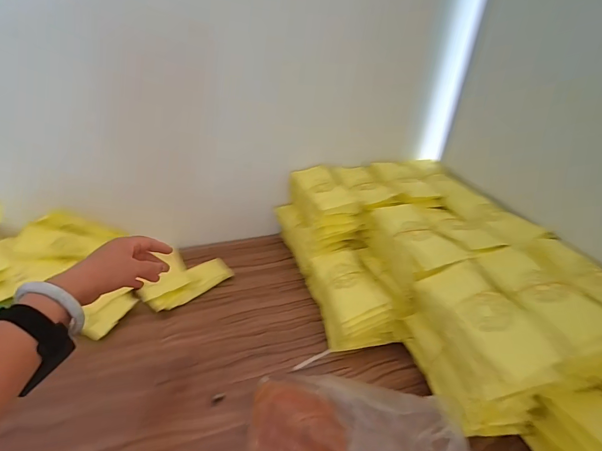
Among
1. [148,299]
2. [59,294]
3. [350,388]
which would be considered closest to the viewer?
[59,294]

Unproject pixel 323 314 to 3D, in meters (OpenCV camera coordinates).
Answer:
(0.041, 0.162, 0.624)

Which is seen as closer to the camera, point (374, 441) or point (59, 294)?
point (59, 294)

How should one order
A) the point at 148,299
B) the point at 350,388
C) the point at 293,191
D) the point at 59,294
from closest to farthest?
the point at 59,294 → the point at 350,388 → the point at 148,299 → the point at 293,191

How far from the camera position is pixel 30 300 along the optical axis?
333 millimetres

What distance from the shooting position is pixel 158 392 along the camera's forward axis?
516mm

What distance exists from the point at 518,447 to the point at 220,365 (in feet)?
1.454

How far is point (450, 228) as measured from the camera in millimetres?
618

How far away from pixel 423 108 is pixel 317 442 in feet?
2.330

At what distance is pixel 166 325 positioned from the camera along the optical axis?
23.77 inches

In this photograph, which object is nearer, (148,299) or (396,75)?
(148,299)

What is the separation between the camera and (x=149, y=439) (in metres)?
0.475

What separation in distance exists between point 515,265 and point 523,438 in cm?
23.5

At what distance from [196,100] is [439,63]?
0.554 metres

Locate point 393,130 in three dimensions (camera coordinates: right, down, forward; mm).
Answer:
(221, -226, 840)

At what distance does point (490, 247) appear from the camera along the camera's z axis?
55.9 cm

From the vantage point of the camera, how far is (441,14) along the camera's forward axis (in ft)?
2.305

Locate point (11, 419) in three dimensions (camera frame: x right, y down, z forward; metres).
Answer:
(-0.352, 0.237, 0.403)

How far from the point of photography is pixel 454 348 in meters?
0.458

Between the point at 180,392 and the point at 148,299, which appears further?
the point at 148,299

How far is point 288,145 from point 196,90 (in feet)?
0.845

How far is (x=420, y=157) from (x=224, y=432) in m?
0.718

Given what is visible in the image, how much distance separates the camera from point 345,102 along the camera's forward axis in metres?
0.824
